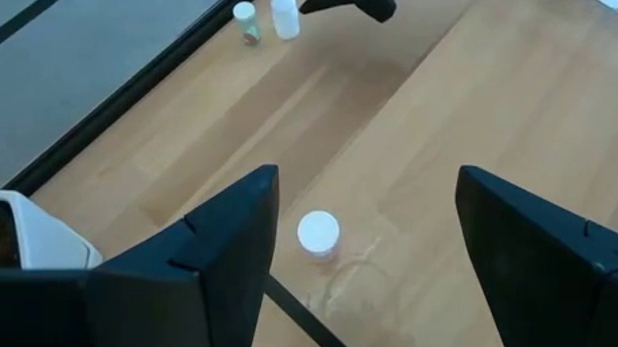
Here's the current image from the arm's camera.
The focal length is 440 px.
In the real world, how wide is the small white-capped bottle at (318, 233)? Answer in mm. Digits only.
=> 27
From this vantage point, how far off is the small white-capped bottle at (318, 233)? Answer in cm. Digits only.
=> 27.3
